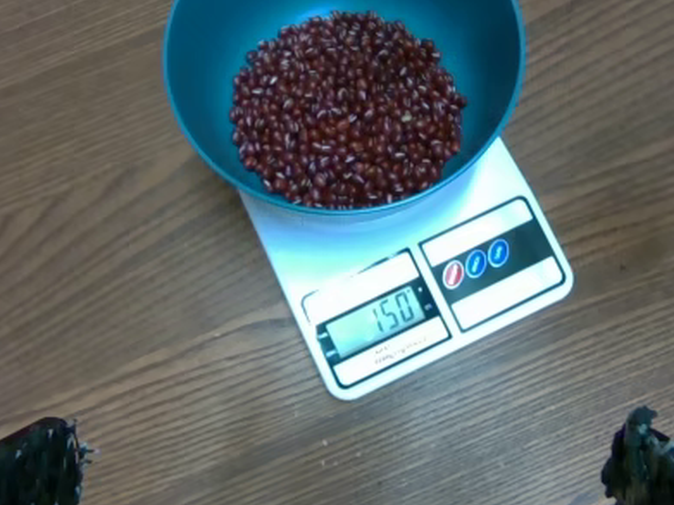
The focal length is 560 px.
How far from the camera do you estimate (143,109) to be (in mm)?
372

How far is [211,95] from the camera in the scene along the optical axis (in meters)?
0.30

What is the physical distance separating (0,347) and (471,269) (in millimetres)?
281

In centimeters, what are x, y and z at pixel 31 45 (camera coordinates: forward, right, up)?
(38.9, -21.0, 14.3)

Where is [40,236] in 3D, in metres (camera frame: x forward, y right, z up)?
(0.354, -0.185, 0.010)

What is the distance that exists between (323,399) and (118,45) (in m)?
0.27

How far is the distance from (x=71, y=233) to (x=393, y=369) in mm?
216

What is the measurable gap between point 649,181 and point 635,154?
0.77 inches

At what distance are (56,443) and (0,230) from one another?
0.32 m

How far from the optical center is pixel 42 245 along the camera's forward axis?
35.2 cm

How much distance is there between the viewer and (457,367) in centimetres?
31.9

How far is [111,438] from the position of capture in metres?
0.32

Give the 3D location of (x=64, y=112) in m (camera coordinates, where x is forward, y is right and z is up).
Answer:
(0.375, -0.180, 0.093)

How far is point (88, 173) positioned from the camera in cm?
36.3

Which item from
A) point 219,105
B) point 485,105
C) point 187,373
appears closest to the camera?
point 485,105

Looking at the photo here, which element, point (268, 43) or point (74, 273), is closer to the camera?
point (268, 43)

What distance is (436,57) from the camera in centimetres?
31.5

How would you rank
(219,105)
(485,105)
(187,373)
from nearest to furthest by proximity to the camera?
(485,105) < (219,105) < (187,373)

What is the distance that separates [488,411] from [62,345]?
0.25 meters

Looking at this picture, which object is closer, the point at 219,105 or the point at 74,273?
the point at 219,105

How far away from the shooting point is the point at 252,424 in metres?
0.32

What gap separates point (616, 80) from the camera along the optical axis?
1.169ft
